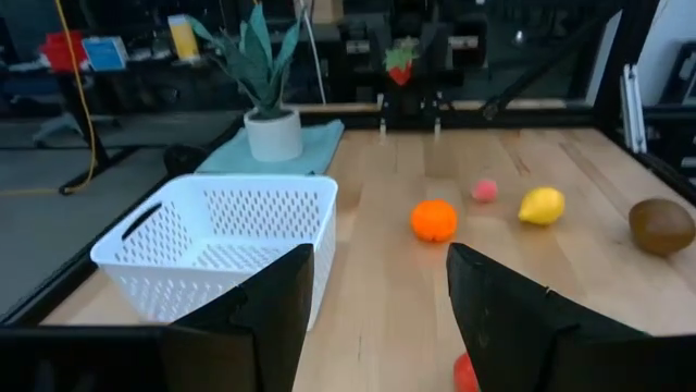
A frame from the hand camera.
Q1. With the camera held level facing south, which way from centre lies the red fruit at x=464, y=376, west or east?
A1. West.

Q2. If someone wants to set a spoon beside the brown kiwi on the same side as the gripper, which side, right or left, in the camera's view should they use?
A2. Left.

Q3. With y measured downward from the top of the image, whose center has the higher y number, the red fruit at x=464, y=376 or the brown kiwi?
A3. The red fruit.

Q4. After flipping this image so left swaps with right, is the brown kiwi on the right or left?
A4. Left.

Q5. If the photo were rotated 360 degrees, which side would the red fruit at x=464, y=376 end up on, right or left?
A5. Right.

